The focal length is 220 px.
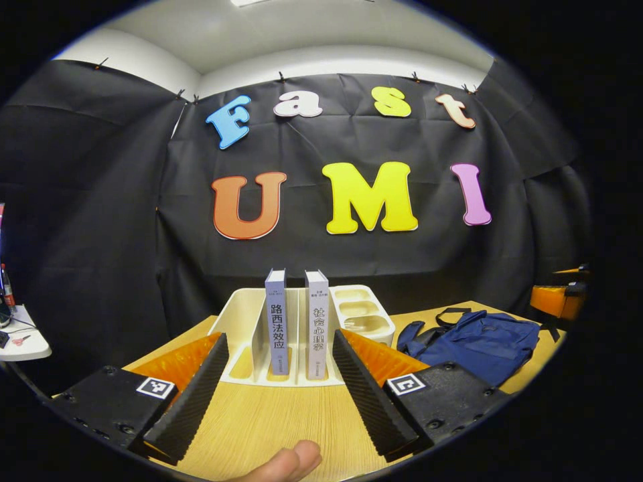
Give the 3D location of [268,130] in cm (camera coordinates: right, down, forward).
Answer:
(-20.1, -52.9, 76.0)

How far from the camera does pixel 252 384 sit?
298 mm

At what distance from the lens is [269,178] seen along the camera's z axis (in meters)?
0.745

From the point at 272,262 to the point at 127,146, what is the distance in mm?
819

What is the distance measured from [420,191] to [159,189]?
106.0 cm

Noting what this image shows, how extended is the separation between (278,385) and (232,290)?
1.573 feet

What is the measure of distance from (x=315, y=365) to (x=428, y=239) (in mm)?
619

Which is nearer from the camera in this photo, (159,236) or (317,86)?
(159,236)

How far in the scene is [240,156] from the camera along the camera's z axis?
75.2 cm

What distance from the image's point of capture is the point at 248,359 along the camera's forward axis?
38.9cm

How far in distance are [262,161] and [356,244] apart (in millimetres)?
507

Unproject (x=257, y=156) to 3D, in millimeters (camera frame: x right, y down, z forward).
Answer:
(-241, -383, 755)

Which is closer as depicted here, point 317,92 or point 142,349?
point 142,349

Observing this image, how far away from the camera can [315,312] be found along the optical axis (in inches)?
12.86

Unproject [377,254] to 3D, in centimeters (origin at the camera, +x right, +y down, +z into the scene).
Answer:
(19.9, 5.1, 73.2)

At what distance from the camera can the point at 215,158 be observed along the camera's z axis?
2.443ft

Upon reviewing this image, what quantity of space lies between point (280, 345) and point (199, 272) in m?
0.536

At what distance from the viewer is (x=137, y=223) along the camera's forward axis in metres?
0.577

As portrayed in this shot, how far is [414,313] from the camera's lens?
2.298ft

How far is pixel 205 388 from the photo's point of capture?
0.232ft
